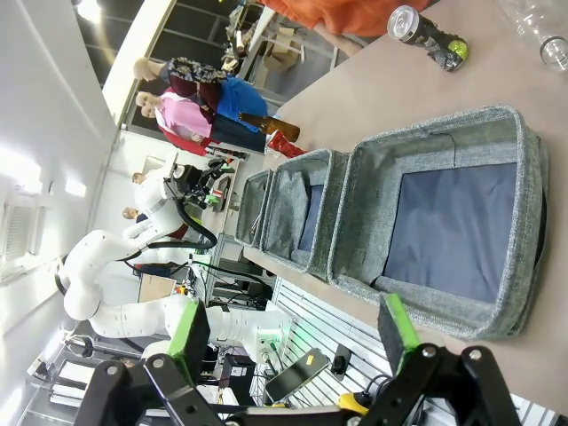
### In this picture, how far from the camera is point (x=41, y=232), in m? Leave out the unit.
2.85

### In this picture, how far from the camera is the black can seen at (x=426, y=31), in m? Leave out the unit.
0.35

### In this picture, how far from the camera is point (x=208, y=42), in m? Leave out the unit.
5.47

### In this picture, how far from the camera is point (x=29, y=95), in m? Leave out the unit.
2.03

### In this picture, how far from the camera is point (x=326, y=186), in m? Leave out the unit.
0.51

